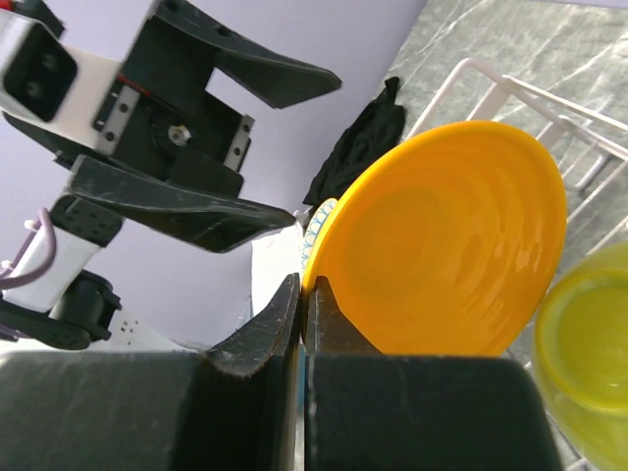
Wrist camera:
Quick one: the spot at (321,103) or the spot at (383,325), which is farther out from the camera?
spot at (321,103)
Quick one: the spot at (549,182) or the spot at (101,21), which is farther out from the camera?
spot at (101,21)
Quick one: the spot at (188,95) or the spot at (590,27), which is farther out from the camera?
spot at (590,27)
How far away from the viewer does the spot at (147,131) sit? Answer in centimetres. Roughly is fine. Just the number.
25
